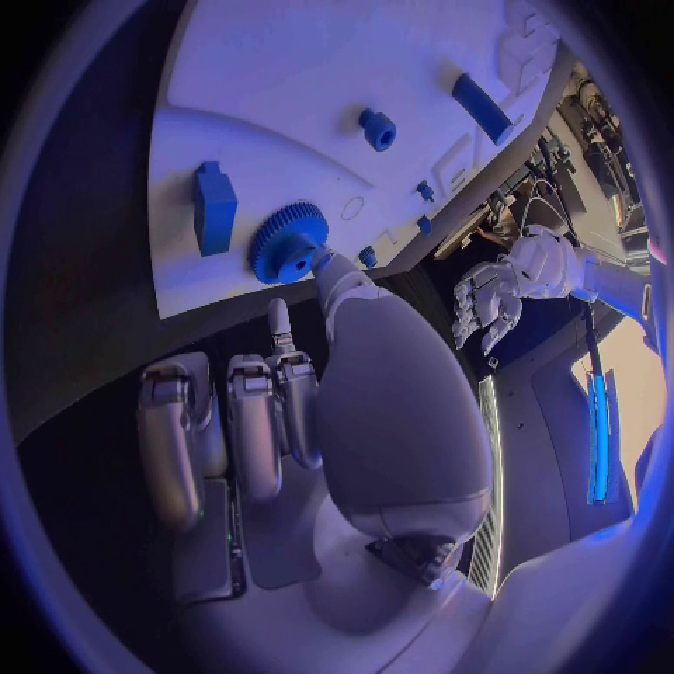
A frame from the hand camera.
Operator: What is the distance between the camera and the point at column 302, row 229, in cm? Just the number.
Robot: 11.8
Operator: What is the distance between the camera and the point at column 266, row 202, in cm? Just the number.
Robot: 9.5
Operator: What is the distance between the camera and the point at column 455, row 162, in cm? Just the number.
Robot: 15.1
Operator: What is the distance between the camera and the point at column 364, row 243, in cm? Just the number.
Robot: 22.8
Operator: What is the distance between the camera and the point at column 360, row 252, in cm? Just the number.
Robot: 24.3
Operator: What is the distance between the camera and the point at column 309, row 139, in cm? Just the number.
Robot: 6.5
